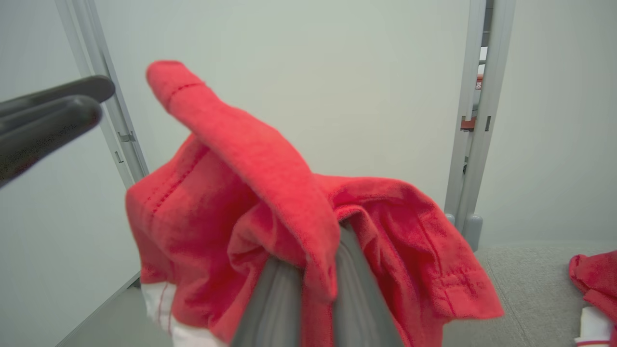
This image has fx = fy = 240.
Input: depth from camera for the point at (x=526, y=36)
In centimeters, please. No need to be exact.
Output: Roughly 44 cm from the viewpoint.
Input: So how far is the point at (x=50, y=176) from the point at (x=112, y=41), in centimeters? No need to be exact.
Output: Around 39 cm.
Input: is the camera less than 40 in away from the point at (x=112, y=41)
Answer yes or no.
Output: yes
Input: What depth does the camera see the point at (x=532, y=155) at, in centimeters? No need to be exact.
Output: Approximately 52 cm.
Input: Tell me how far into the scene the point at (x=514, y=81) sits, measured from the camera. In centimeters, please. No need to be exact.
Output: I'd estimate 48 cm.
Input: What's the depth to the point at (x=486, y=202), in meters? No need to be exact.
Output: Somewhere near 0.58 m.
